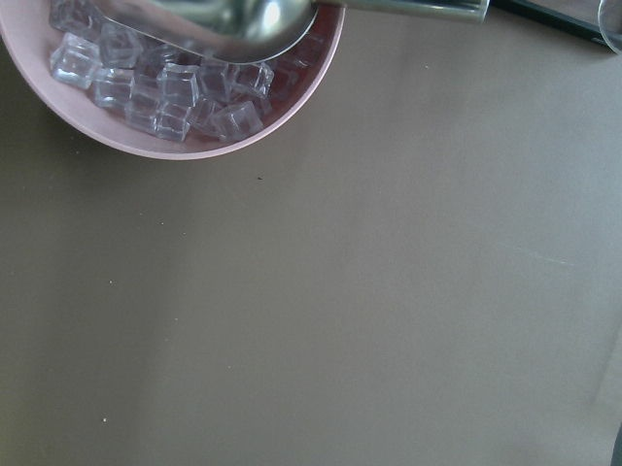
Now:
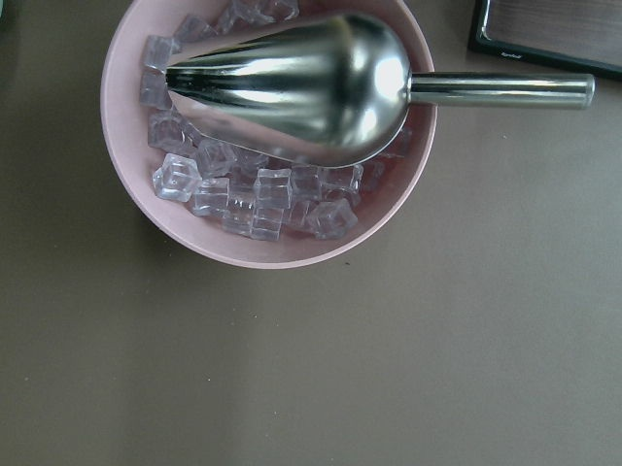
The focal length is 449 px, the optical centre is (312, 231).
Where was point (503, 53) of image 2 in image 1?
out of view
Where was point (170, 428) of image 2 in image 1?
[69, 327]
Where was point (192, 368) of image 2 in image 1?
[95, 270]
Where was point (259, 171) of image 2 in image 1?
[167, 65]
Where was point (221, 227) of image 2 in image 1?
[124, 122]
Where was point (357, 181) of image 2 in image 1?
[265, 85]
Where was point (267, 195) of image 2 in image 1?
[173, 91]
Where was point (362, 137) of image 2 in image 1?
[266, 31]
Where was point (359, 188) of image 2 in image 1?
[268, 95]
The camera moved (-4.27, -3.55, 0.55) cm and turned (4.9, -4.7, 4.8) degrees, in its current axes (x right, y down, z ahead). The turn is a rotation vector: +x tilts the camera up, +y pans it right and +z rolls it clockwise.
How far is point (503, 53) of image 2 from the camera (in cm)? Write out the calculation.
In image 1: out of view, so can't triangulate
Depth by eye ~ 36.0 cm
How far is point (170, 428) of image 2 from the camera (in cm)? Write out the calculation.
In image 1: (69, 327)
Lens distortion: small
With the camera's turn undone = (69, 327) rotated by (-4.9, 4.7, -4.8) degrees = (120, 382)
Disparity in x = 120 - 170 = -50 px
Pixels from centre = 120 - 312 = -192 px
Depth = (focal length * move right - pixels from centre * move ahead) / disparity = (449 * (-4.27) - (-192) * 0.55) / (-50) = (-1917.23 - (-105.6)) / (-50) = -1811.63 / (-50) = 36.2 cm
